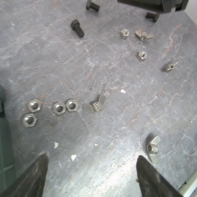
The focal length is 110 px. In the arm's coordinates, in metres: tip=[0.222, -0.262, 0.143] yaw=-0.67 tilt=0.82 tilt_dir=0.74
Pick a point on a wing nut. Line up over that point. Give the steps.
Wing nut: at (94, 106)
Going straight down, the gripper lands at: (78, 148)
Error right in the image ≈ 0.031 m
Error up in the image ≈ 0.080 m
Image right, in the arm's axes = (cos(yaw), sin(yaw)) = (cos(-0.67), sin(-0.67)) = (0.784, -0.621)
Image up, in the arm's axes = (-sin(yaw), cos(yaw)) = (0.621, 0.784)
Move = error right * image right + error up * image up = 0.031 * (0.784, -0.621) + 0.080 * (0.621, 0.784) = (0.074, 0.043) m
Goal = tip + move = (0.222, -0.262) + (0.074, 0.043) = (0.296, -0.219) m
Length of the move = sqrt(0.074^2 + 0.043^2) = 0.086 m
Lined up before the move (within 0.02 m)? 0.086 >= 0.02, so no
